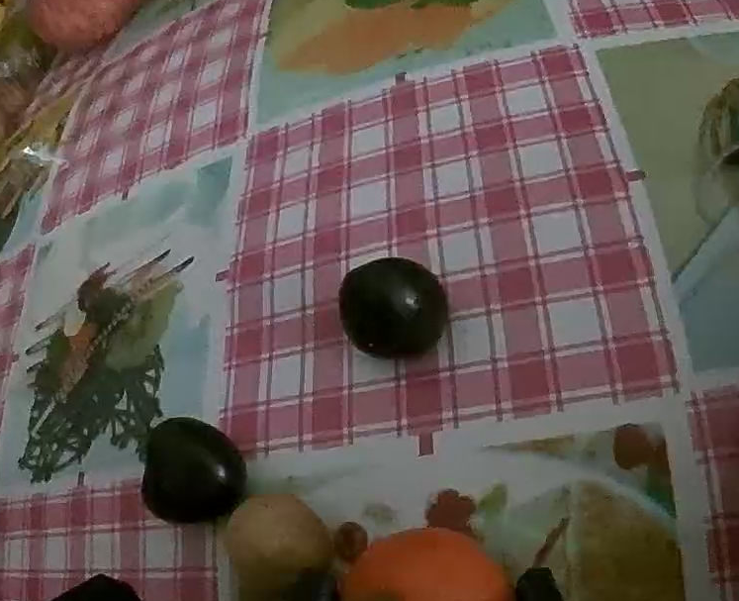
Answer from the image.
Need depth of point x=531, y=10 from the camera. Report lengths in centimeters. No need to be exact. 20 cm.
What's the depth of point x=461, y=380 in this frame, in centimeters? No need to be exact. 14 cm.
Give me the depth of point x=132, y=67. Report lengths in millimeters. 300 mm.
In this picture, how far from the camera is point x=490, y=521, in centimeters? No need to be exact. 13 cm.
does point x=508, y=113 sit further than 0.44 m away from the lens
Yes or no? No.
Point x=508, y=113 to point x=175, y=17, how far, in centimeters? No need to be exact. 23 cm.
